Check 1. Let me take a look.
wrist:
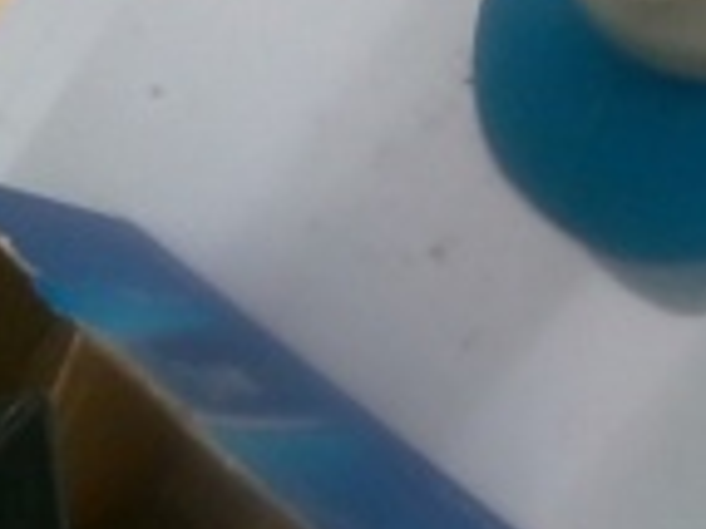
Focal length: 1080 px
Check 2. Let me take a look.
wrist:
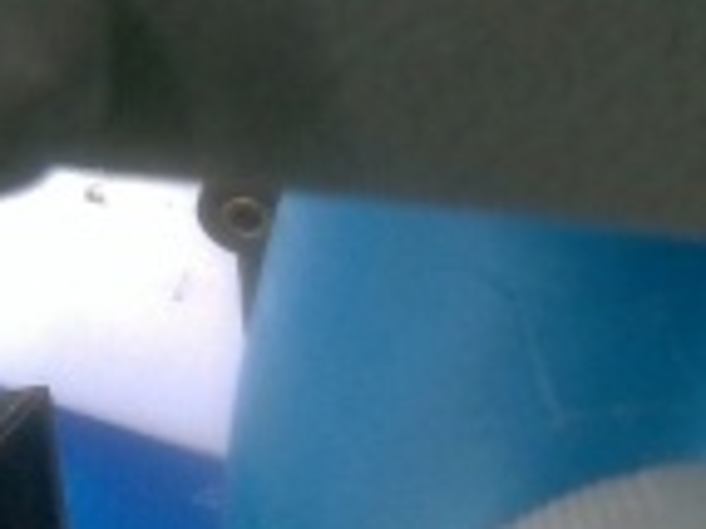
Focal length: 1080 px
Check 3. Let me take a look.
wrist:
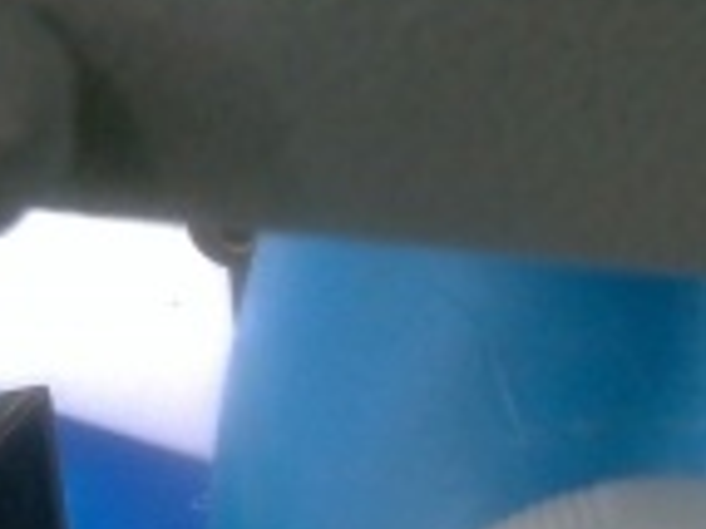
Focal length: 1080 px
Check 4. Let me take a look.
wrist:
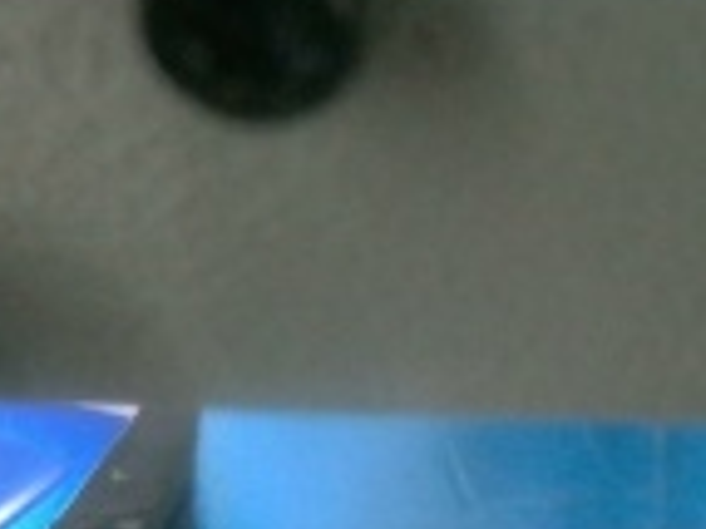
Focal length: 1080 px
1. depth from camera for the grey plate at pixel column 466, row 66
3.9 cm
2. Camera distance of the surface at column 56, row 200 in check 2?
37.1 cm
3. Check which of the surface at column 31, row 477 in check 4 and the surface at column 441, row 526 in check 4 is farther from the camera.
the surface at column 31, row 477 in check 4
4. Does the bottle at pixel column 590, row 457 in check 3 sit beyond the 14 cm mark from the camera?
no
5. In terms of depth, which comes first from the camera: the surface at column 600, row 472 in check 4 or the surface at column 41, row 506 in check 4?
the surface at column 600, row 472 in check 4
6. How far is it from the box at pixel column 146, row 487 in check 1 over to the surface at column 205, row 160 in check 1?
15.2 cm
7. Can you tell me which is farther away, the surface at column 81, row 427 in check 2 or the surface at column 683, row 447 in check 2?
the surface at column 81, row 427 in check 2
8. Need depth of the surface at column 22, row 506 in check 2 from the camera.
9.6 cm
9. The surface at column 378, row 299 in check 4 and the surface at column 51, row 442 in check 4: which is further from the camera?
the surface at column 51, row 442 in check 4
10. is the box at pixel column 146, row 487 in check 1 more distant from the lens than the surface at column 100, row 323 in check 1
yes
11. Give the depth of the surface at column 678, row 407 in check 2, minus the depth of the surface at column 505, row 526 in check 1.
-39.8 cm
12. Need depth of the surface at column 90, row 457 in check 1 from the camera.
40.4 cm
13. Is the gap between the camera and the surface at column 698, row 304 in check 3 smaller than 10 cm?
yes
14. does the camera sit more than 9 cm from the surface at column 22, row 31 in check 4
no
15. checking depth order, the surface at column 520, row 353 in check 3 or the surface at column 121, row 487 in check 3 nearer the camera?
the surface at column 520, row 353 in check 3
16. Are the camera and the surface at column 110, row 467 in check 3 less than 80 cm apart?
yes
